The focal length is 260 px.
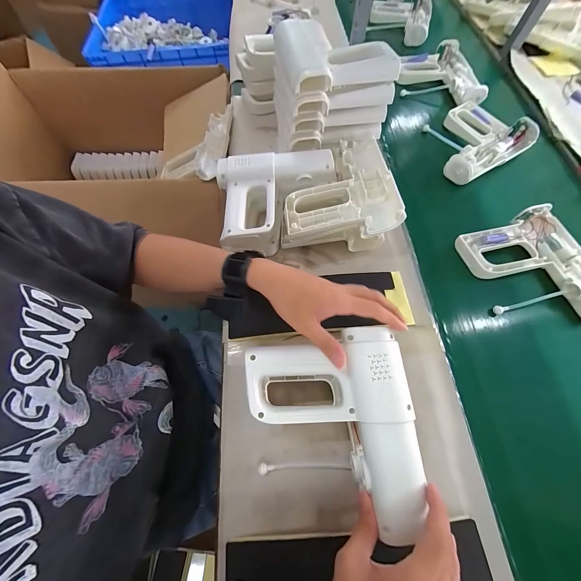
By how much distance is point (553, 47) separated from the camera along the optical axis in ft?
2.39

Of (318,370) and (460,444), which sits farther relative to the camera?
(460,444)

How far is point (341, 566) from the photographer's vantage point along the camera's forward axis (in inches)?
9.24

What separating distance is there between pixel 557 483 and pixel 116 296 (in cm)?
85.3

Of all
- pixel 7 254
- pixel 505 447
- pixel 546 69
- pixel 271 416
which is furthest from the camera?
pixel 546 69

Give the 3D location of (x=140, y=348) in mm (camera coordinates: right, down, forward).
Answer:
(-232, 90, 405)

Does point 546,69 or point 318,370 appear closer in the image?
point 318,370

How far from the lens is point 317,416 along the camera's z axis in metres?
0.29

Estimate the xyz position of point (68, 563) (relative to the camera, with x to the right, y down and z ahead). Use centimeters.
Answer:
(-20.3, 24.9, 23.9)

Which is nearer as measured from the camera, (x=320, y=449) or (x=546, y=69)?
(x=320, y=449)

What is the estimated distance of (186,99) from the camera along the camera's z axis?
0.82m

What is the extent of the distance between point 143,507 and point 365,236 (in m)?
0.50

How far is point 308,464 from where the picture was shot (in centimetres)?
34.6

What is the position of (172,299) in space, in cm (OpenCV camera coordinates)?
(-20.4, 1.5, 45.3)

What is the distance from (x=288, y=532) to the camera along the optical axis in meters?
0.32

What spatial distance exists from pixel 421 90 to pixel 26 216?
850 millimetres

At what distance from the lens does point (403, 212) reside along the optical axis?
1.334ft

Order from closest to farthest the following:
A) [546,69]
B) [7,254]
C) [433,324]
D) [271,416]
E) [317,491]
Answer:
1. [7,254]
2. [271,416]
3. [317,491]
4. [433,324]
5. [546,69]

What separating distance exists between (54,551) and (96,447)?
8.4cm

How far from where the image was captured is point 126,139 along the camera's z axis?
0.94 metres

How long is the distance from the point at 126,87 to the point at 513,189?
3.698 feet

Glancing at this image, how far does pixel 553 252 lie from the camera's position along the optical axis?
0.46 m

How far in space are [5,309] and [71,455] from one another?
0.513 ft
